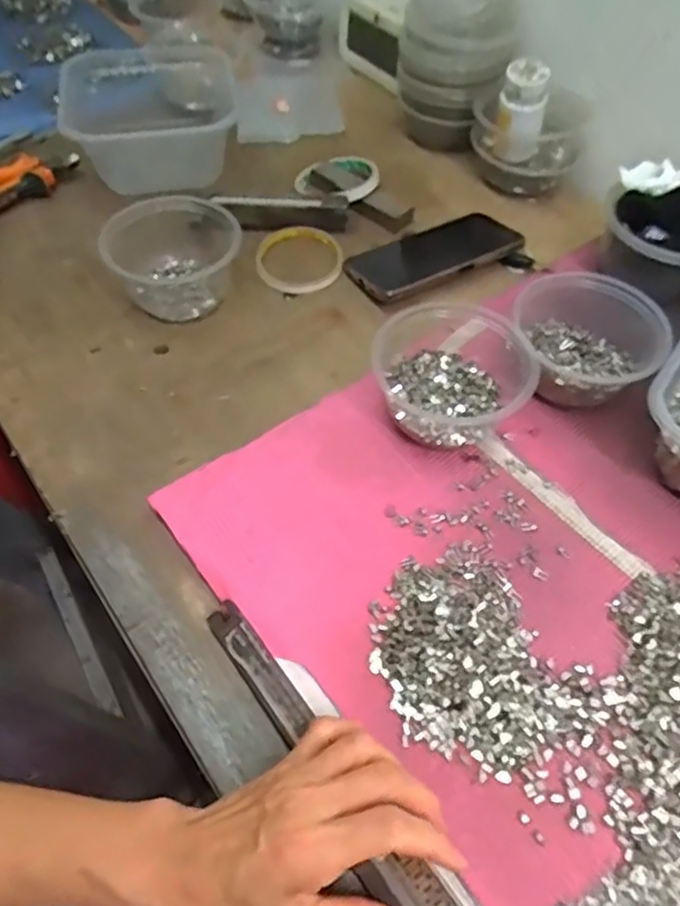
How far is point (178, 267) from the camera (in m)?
0.552
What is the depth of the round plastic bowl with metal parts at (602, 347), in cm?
52.2
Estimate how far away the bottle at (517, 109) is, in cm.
64.9
